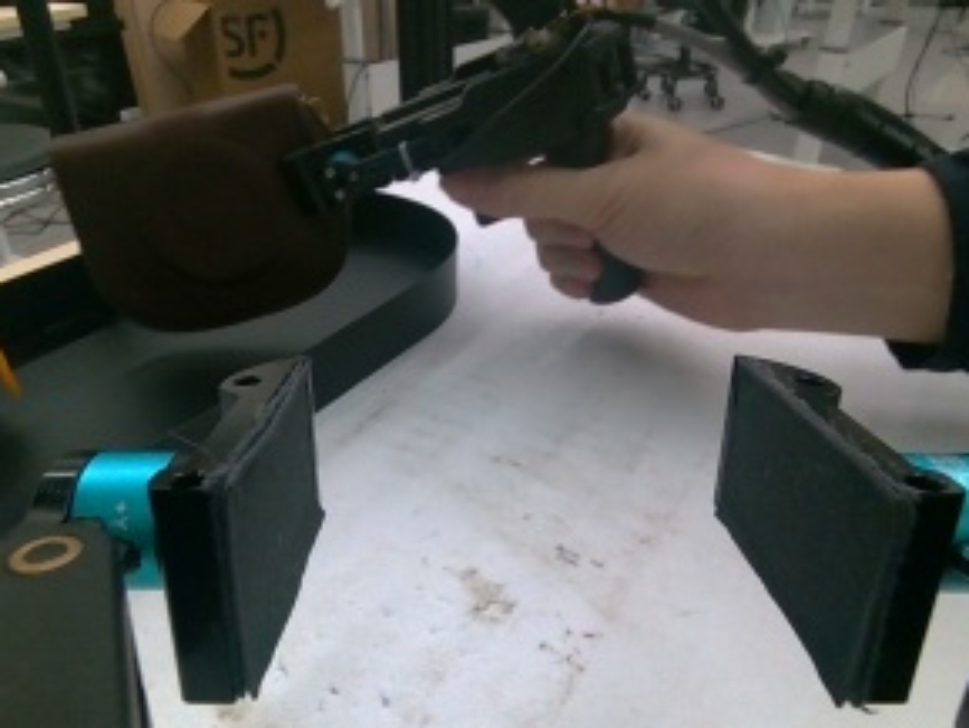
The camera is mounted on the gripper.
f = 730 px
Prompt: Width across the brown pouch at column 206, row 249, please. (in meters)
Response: I'd put it at 0.084 meters.

